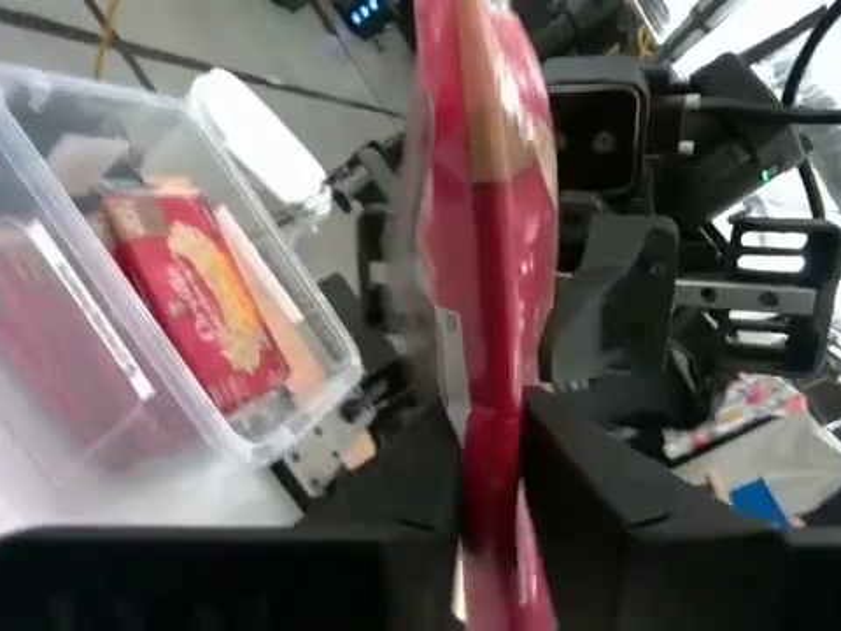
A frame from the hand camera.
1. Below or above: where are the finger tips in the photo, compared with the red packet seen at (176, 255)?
below
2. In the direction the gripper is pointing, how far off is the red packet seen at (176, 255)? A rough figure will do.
272 millimeters
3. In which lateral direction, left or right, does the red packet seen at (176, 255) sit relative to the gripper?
left
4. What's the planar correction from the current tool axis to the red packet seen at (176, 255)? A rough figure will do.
left by 186 millimeters, down by 31 millimeters
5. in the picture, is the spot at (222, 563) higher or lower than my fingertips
lower
